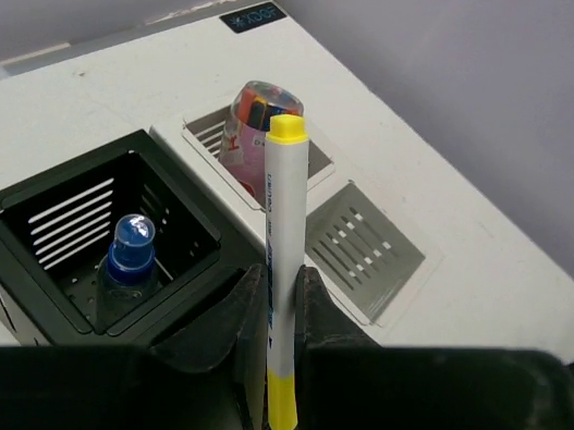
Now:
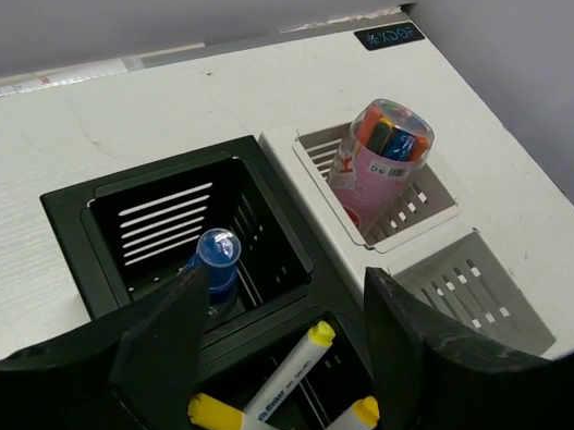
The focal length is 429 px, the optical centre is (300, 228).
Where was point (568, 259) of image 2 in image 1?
[437, 196]
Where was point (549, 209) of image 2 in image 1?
[416, 156]
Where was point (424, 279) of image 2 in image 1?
[320, 232]
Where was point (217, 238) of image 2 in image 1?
[132, 222]
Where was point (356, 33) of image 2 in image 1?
[222, 17]
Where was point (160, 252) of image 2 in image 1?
[75, 252]
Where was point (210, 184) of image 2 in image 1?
[112, 180]
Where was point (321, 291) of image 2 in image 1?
[231, 253]
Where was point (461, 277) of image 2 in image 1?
[349, 224]
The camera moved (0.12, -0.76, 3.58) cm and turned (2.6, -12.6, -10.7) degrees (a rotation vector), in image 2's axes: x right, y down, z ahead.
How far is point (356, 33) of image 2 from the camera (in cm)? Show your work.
Match in image 1: (222, 17)
Lens distortion: small
With the camera's turn undone = (222, 17) rotated by (-2.6, 12.6, 10.7) degrees = (355, 40)
Parallax in y = 40 - 33 = 7 px, too small to triangulate
Depth ~ 52.8 cm
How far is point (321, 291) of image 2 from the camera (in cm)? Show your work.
Match in image 1: (231, 253)
Lens distortion: small
With the camera's turn undone = (231, 253) rotated by (-2.6, 12.6, 10.7) degrees = (320, 268)
Parallax in y = 268 - 291 = -23 px
Pixels from centre = 268 - 228 = 40 px
Depth = (focal length * move down - pixels from centre * move ahead) / parallax = (429 * (-0.76) - 40 * 3.58) / (-23) = (-326.04 - 143.2) / (-23) = -469.24 / (-23) = 20.4 cm
